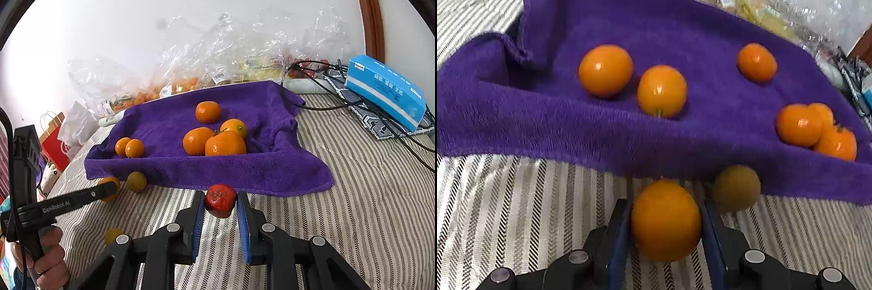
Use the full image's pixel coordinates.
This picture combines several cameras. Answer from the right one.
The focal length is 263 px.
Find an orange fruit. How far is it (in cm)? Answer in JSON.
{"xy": [666, 219], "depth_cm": 10.1}
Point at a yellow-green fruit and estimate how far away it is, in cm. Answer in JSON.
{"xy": [736, 188], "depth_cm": 13.7}
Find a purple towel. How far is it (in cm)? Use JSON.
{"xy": [593, 126], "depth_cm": 11.6}
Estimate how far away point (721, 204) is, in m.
0.140
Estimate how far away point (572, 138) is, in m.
0.119
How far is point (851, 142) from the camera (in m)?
0.186
